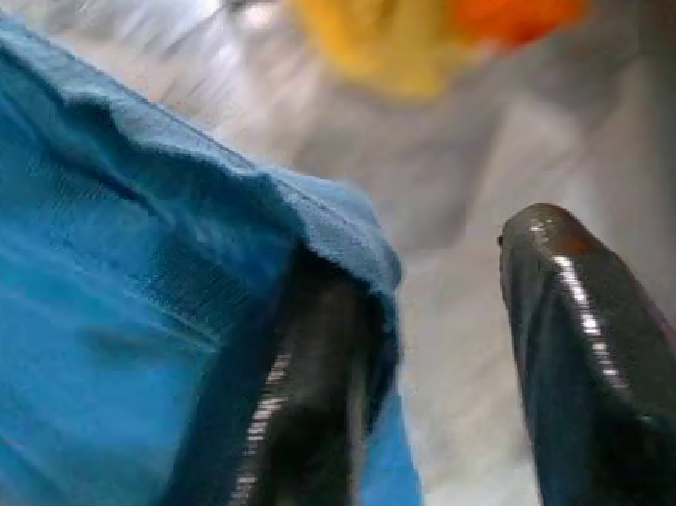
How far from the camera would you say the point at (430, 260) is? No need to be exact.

34 in

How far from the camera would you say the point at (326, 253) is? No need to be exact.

3 in

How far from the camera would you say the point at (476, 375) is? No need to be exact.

31 in

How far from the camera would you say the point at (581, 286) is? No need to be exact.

3 in

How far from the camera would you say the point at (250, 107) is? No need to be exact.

41 in

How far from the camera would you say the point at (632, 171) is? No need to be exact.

34 in

